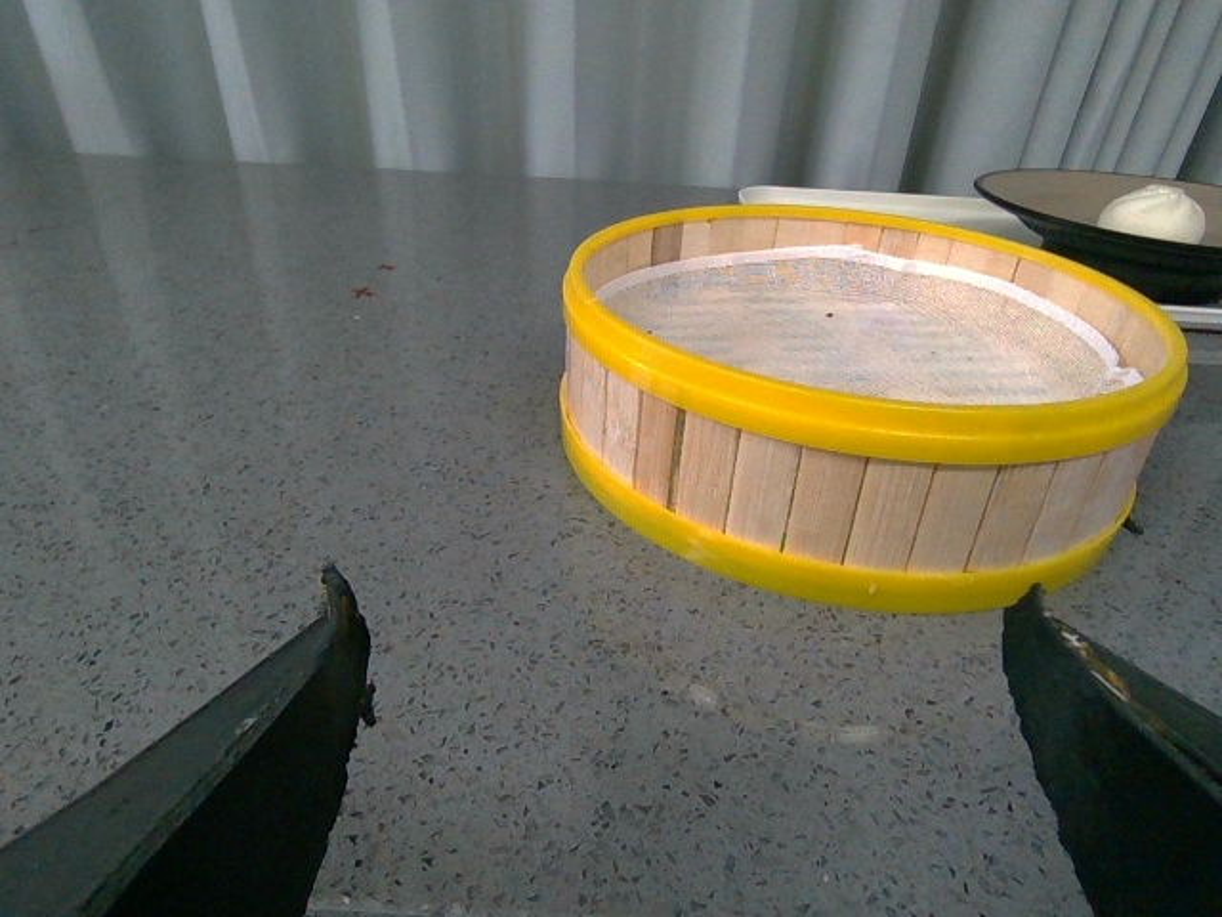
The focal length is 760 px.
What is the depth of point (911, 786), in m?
0.174
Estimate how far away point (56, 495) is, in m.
0.257
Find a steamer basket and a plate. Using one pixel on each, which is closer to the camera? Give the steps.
Steamer basket: pixel (837, 497), depth ≈ 20.8 cm
Plate: pixel (1152, 272), depth ≈ 37.3 cm
Depths: 20.8 < 37.3
Answer: steamer basket
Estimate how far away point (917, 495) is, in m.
0.204
